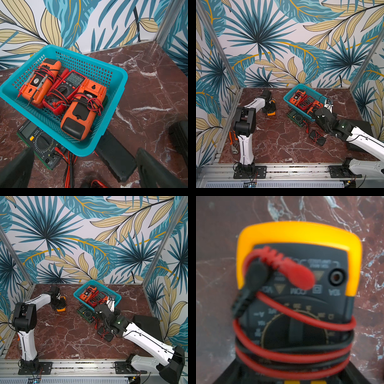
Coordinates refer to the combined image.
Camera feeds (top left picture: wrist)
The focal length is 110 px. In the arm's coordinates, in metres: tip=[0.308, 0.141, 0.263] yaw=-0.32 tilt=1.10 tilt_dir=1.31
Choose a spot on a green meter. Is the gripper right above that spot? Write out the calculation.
Green meter: at (40, 143)
Where the gripper would land: (93, 168)
Error right in the image ≈ -0.156 m
Error up in the image ≈ 0.057 m
Image right, in the arm's axes = (cos(yaw), sin(yaw)) = (cos(-0.32), sin(-0.32)) = (0.949, -0.315)
Image up, in the arm's axes = (-sin(yaw), cos(yaw)) = (0.315, 0.949)
Move = error right * image right + error up * image up = -0.156 * (0.949, -0.315) + 0.057 * (0.315, 0.949) = (-0.130, 0.103) m
New position = tip + move = (0.308, 0.141) + (-0.130, 0.103) = (0.178, 0.244) m
Distance to move = sqrt((-0.130)^2 + 0.103^2) = 0.166 m
Lined up (within 0.02 m)? 0.166 >= 0.02, so no
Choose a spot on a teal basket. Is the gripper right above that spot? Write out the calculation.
Teal basket: at (119, 72)
Where the gripper would land: (93, 168)
Error right in the image ≈ 0.096 m
Error up in the image ≈ 0.231 m
Image right, in the arm's axes = (cos(yaw), sin(yaw)) = (cos(-0.32), sin(-0.32)) = (0.949, -0.315)
Image up, in the arm's axes = (-sin(yaw), cos(yaw)) = (0.315, 0.949)
Move = error right * image right + error up * image up = 0.096 * (0.949, -0.315) + 0.231 * (0.315, 0.949) = (0.164, 0.189) m
New position = tip + move = (0.308, 0.141) + (0.164, 0.189) = (0.472, 0.330) m
Distance to move = sqrt(0.164^2 + 0.189^2) = 0.250 m
Lined up (within 0.02 m)? 0.250 >= 0.02, so no
